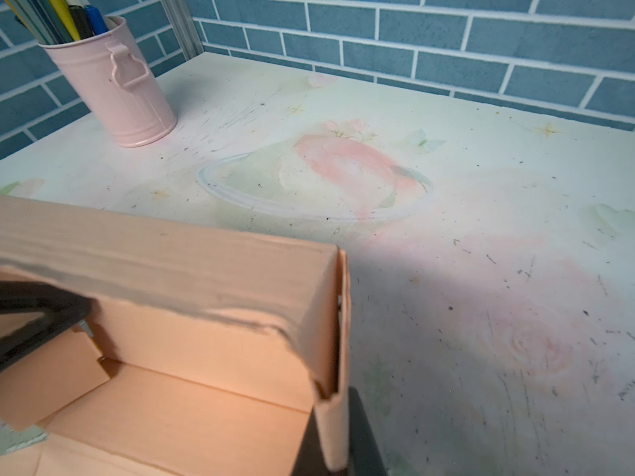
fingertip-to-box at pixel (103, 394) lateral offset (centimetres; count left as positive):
+15
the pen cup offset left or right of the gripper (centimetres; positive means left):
+27
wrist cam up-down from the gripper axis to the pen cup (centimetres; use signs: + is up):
+13
